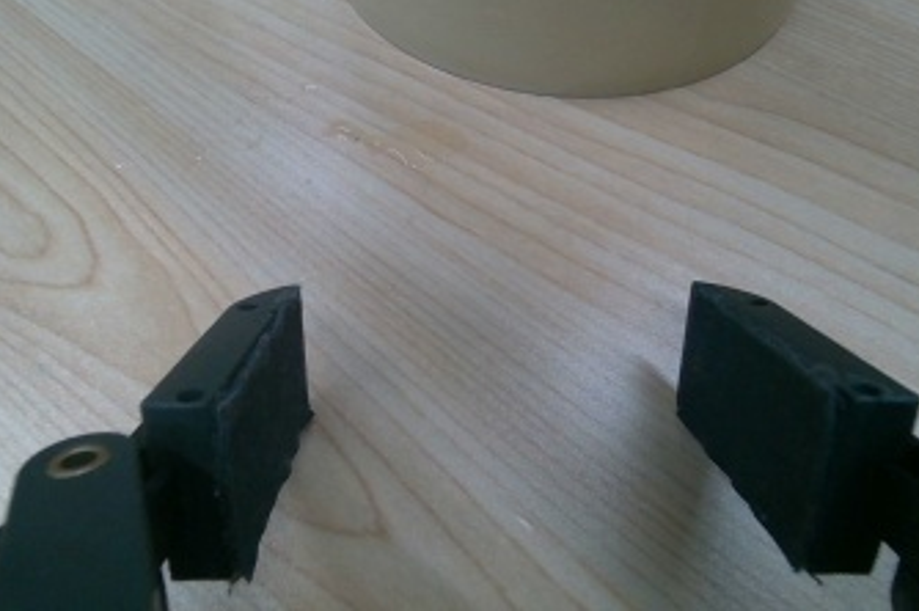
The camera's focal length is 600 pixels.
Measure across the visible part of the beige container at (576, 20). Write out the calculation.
Physical size ≈ 10.5 cm
Edges: (367, 24), (782, 24)
Apparent size = 782 − 367 = 415 px
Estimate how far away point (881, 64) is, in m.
0.149
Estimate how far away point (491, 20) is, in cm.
13.1
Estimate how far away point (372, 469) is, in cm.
10.0
